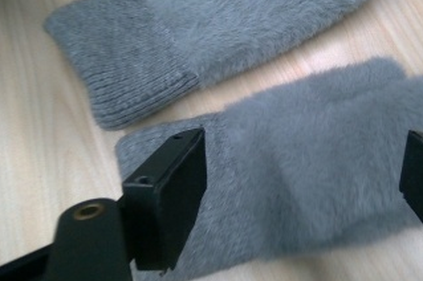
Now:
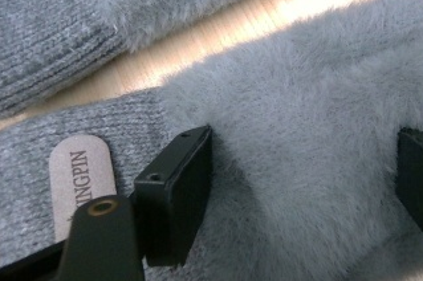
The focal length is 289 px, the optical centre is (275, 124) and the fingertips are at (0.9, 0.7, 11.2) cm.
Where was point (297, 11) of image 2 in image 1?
[312, 66]
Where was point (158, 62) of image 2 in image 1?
[216, 97]
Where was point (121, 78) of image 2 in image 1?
[190, 106]
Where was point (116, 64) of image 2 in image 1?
[187, 97]
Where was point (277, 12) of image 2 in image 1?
[299, 66]
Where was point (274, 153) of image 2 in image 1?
[298, 149]
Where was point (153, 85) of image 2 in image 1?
[217, 110]
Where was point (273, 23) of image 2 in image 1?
[296, 73]
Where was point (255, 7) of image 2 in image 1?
[283, 63]
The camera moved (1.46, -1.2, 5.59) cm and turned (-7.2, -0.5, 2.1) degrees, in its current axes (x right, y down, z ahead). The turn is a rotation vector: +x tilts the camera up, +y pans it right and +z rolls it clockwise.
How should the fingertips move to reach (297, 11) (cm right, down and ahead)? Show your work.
In image 1: (312, 66)
Lens distortion: small
Corrected for the turn = (312, 66) rotated by (7.2, 0.5, -2.1) degrees = (313, 26)
Disparity in x = 313 - 297 = 16 px
Pixels from centre = 313 - 275 = 38 px
Depth = (focal length · move right - pixels from centre · move ahead) / disparity = (289 · 1.46 - 38 · 5.59) / 16 = (421.94 - 212.42) / 16 = 209.52 / 16 = 13.1 cm
Right of the camera = (x - centre x) · depth / focal length = (297 - 275) · 13.1 / 289 = 1.0 cm
Down from the camera = (y - centre y) · depth / focal length = (11 - 124) · 13.1 / 289 = -5.1 cm
Offset = (right, down, depth) - fingertips = (1.0, -5.1, 13.1) - (0.9, 0.7, 11.2) = (0.1, -5.8, 1.9) cm
Would closing now pinch that exact spot? no
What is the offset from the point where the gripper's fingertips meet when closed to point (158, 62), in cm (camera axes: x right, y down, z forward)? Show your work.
In image 1: (216, 97)
Lens distortion: small
Corrected for the turn = (216, 97) rotated by (7.2, 0.5, -2.1) degrees = (216, 62)
Disparity in x = 216 - 158 = 58 px
Pixels from centre = 216 - 275 = -59 px
Depth = (focal length · move right - pixels from centre · move ahead) / disparity = (289 · 1.46 - (-59) · 5.59) / 58 = (421.94 - (-329.81)) / 58 = 751.75 / 58 = 13.0 cm
Right of the camera = (x - centre x) · depth / focal length = (158 - 275) · 13.0 / 289 = -5.3 cm
Down from the camera = (y - centre y) · depth / focal length = (62 - 124) · 13.0 / 289 = -2.8 cm
Offset = (right, down, depth) - fingertips = (-5.3, -2.8, 13.0) - (0.9, 0.7, 11.2) = (-6.2, -3.5, 1.8) cm
Would closing now pinch that exact spot? no
